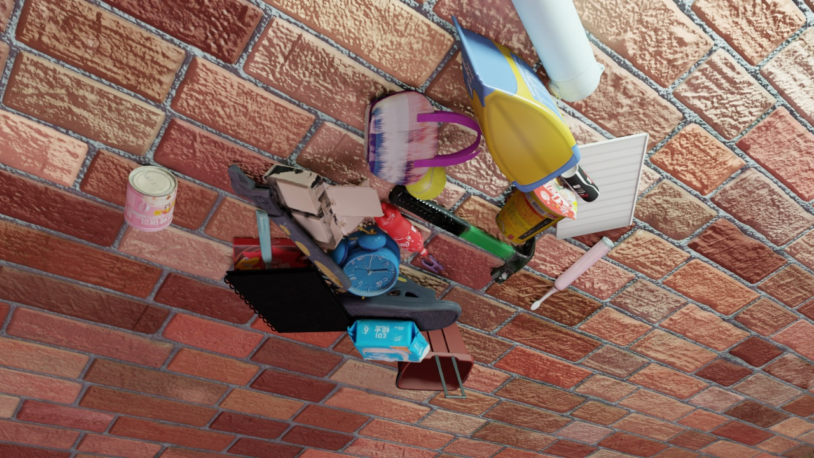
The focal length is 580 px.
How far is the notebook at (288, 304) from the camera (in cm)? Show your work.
Edges: (224, 277), (352, 321)
Physical size ≈ 24.2 cm
Size in the image = √((352 − 224)² + (321 − 277)²) = 135 px
Distance = focal length × physical size / size in the image = 580 × 24.2 / 135 = 104.0 cm
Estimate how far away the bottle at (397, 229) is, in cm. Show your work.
Edges: (381, 208), (427, 252)
Physical size ≈ 10.9 cm
Size in the image = √((427 − 381)² + (252 − 208)²) = 64 px
Distance = focal length × physical size / size in the image = 580 × 10.9 / 64 = 98.8 cm
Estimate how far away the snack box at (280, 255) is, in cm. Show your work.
Edges: (233, 262), (311, 262)
Physical size ≈ 13.6 cm
Size in the image = 311 − 233 = 78 px
Distance = focal length × physical size / size in the image = 580 × 13.6 / 78 = 101.1 cm
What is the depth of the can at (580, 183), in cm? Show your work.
Edges: (568, 170), (595, 199)
Physical size ≈ 6.7 cm
Size in the image = √((595 − 568)² + (199 − 170)²) = 40 px
Distance = focal length × physical size / size in the image = 580 × 6.7 / 40 = 97.2 cm
